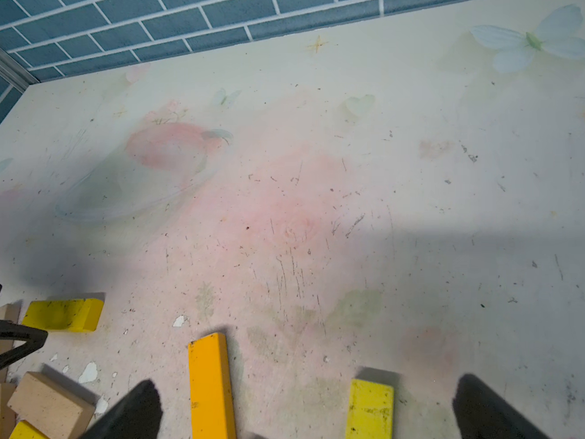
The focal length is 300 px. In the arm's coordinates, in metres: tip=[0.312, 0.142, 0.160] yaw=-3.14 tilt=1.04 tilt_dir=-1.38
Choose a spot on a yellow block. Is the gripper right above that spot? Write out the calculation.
Yellow block: pixel (213, 424)
Spot straight below the gripper: (359, 403)
Error right in the image ≈ -0.110 m
Error up in the image ≈ -0.015 m
Image right, in the arm's axes = (cos(yaw), sin(yaw)) = (cos(-3.14), sin(-3.14)) = (-1.000, -0.002)
Image up, in the arm's axes = (-sin(yaw), cos(yaw)) = (0.002, -1.000)
Move = error right * image right + error up * image up = -0.110 * (-1.000, -0.002) + (-0.015) * (0.002, -1.000) = (0.110, 0.015) m
New position = tip + move = (0.312, 0.142) + (0.110, 0.015) = (0.422, 0.157) m
Length of the move = sqrt(0.110^2 + 0.015^2) = 0.111 m
Lined up (within 0.02 m)? 0.111 >= 0.02, so no
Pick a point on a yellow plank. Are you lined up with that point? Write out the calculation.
Yellow plank: pixel (76, 314)
Spot straight below the gripper: (359, 403)
Error right in the image ≈ -0.286 m
Error up in the image ≈ 0.071 m
Image right, in the arm's axes = (cos(yaw), sin(yaw)) = (cos(-3.14), sin(-3.14)) = (-1.000, -0.002)
Image up, in the arm's axes = (-sin(yaw), cos(yaw)) = (0.002, -1.000)
Move = error right * image right + error up * image up = -0.286 * (-1.000, -0.002) + 0.071 * (0.002, -1.000) = (0.286, -0.070) m
New position = tip + move = (0.312, 0.142) + (0.286, -0.070) = (0.598, 0.072) m
Length of the move = sqrt(0.286^2 + (-0.070)^2) = 0.294 m
Lined up (within 0.02 m)? 0.294 >= 0.02, so no
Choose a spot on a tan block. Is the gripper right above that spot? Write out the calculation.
Tan block: pixel (58, 413)
Spot straight below the gripper: (359, 403)
Error right in the image ≈ -0.268 m
Error up in the image ≈ -0.011 m
Image right, in the arm's axes = (cos(yaw), sin(yaw)) = (cos(-3.14), sin(-3.14)) = (-1.000, -0.002)
Image up, in the arm's axes = (-sin(yaw), cos(yaw)) = (0.002, -1.000)
Move = error right * image right + error up * image up = -0.268 * (-1.000, -0.002) + (-0.011) * (0.002, -1.000) = (0.268, 0.012) m
New position = tip + move = (0.312, 0.142) + (0.268, 0.012) = (0.580, 0.154) m
Length of the move = sqrt(0.268^2 + 0.012^2) = 0.268 m
Lined up (within 0.02 m)? 0.268 >= 0.02, so no
